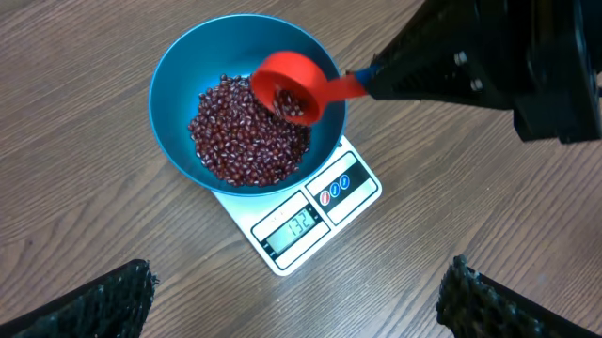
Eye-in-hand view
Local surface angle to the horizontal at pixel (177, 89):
76 degrees
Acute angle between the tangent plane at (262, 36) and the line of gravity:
11 degrees
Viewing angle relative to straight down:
15 degrees
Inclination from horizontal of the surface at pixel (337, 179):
9 degrees
